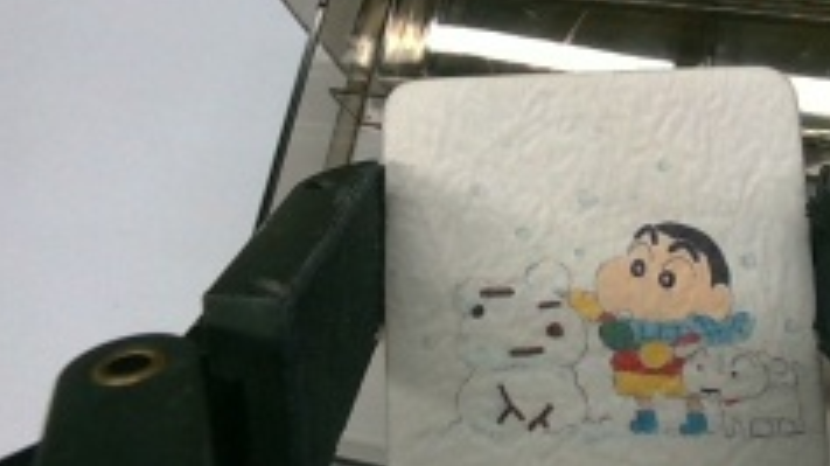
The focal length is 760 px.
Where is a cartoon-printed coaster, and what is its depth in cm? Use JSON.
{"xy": [607, 369], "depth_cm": 9.6}
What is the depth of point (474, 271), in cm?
9.9
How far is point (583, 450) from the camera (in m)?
0.094
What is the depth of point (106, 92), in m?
0.263
